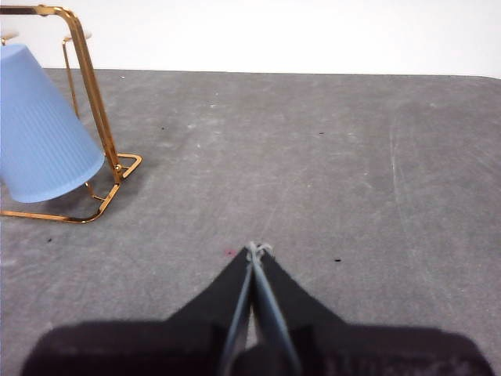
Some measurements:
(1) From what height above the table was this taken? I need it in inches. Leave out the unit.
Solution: 8.4
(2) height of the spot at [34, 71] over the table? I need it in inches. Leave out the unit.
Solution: 5.3
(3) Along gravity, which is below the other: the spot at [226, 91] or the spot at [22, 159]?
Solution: spot at [226, 91]
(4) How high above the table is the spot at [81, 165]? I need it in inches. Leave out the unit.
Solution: 2.4
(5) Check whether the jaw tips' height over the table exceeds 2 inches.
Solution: Yes
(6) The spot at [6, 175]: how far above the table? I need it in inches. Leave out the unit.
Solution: 2.5
